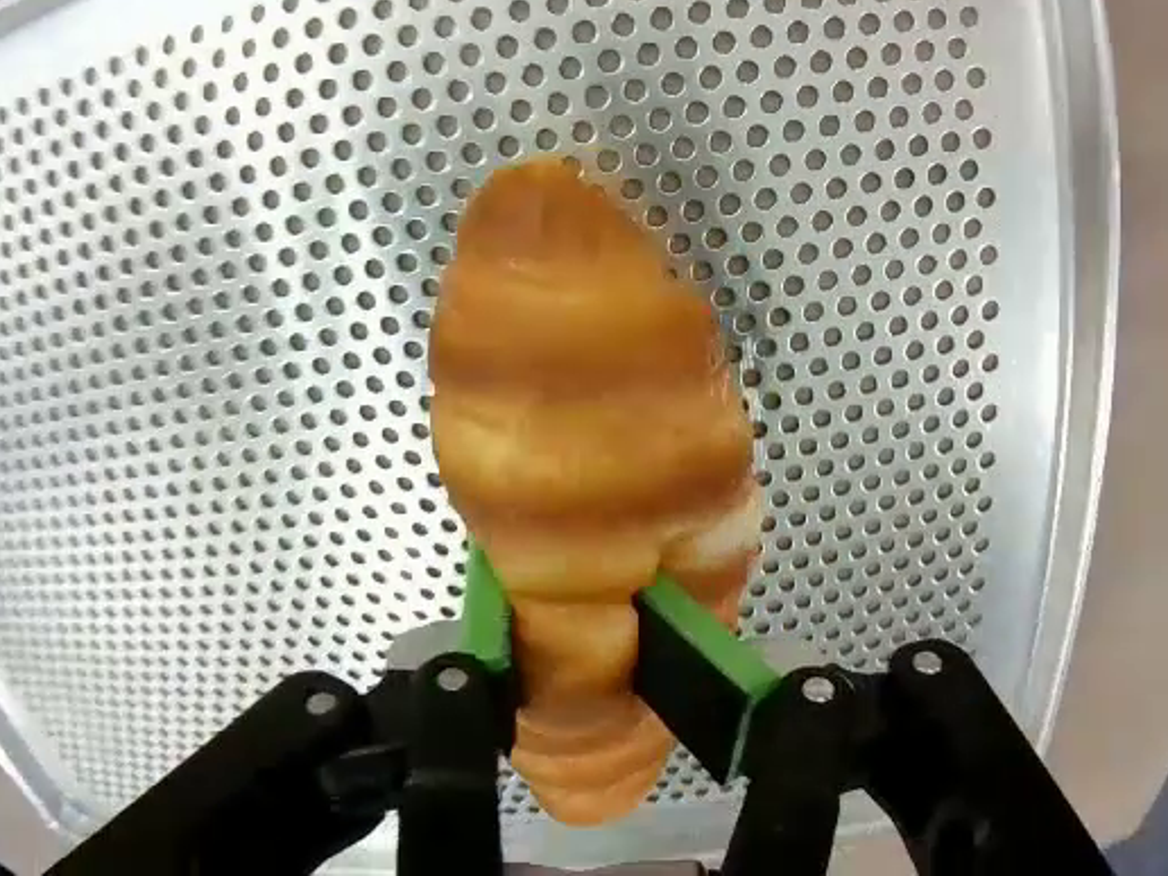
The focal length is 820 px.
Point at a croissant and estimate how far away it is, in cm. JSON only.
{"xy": [589, 422], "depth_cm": 11.6}
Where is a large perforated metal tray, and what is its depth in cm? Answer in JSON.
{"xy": [150, 207], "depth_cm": 18.0}
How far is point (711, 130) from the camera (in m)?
0.170
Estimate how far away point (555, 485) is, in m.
0.115
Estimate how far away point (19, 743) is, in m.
0.262
